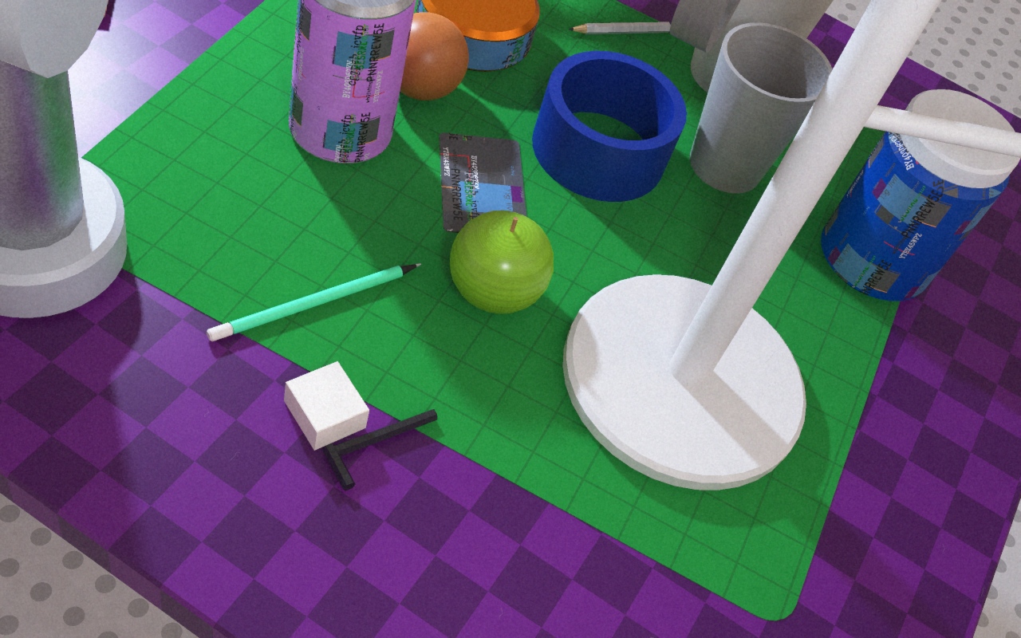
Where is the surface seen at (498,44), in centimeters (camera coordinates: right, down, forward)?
(-0.8, -18.7, 77.9)

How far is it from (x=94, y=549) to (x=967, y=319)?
0.554 meters

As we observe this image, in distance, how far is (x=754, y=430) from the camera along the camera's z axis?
0.645 m

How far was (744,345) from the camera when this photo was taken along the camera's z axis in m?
0.681

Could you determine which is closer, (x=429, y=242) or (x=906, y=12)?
(x=906, y=12)

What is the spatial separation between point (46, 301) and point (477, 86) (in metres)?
0.330

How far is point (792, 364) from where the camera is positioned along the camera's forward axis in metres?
0.680

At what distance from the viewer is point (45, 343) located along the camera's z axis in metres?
0.600

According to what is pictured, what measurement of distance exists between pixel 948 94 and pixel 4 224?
0.539 meters

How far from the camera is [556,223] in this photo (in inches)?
28.67

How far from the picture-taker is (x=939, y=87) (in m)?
0.907

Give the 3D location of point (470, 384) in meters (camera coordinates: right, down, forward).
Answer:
(-0.023, 0.037, 0.640)

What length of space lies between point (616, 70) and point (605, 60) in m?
0.012

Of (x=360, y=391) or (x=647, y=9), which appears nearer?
(x=360, y=391)

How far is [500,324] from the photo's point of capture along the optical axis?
0.670 metres

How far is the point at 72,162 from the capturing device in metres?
0.572

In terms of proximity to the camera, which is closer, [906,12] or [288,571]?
[906,12]
